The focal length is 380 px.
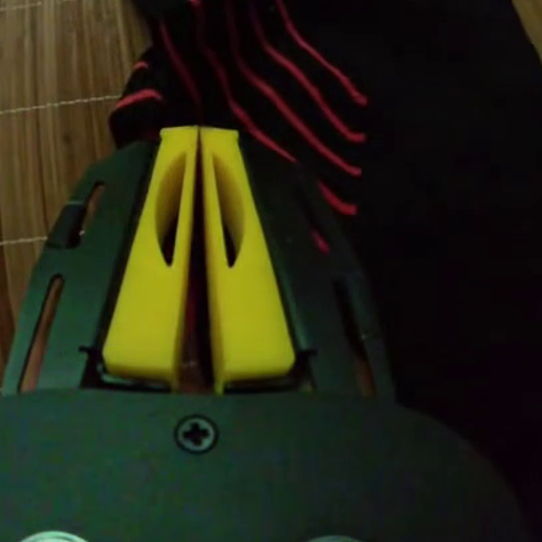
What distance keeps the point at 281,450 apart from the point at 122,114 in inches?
6.87

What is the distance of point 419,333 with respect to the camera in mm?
207

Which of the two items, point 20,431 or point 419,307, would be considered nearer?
point 20,431

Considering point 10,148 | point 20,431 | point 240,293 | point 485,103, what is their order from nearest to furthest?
point 20,431
point 240,293
point 10,148
point 485,103

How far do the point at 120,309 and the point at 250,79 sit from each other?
0.529 feet

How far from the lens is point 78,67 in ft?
0.574

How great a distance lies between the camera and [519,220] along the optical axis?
225 millimetres

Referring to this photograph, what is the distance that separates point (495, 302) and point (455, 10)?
20.7cm

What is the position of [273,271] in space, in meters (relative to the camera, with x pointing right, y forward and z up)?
(0.000, 0.084, 0.000)

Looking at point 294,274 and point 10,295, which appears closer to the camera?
point 294,274

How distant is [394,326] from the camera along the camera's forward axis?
0.203 metres

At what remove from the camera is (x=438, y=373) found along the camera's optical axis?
0.212 metres

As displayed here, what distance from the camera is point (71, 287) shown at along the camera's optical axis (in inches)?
2.78

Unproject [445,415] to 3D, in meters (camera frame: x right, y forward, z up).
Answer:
(0.104, 0.216, -0.091)

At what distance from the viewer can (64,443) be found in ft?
0.167

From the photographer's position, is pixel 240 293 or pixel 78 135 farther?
pixel 78 135

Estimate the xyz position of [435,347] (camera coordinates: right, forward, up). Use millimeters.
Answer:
(93, 211, -48)

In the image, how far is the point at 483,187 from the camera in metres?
0.218

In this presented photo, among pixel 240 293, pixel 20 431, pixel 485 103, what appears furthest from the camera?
pixel 485 103

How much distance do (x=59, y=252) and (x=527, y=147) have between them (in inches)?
11.29

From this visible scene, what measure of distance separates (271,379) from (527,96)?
0.287 m

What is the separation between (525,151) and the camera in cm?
22.8

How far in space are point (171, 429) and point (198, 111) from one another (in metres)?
0.166
